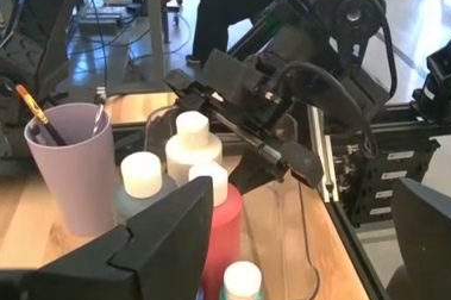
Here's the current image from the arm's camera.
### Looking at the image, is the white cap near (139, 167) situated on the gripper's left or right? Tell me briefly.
Left for the white cap near (139, 167).

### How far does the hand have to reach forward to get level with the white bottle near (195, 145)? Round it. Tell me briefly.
About 7 inches along the axis.

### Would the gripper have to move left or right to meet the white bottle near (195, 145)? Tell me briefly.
Left, judging by the image.

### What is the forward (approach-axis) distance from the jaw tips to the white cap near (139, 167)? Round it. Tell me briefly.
Approx. 6 inches.

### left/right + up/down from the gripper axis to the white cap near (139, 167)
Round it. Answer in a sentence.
It's 4 inches left and 3 inches down in the gripper's frame.

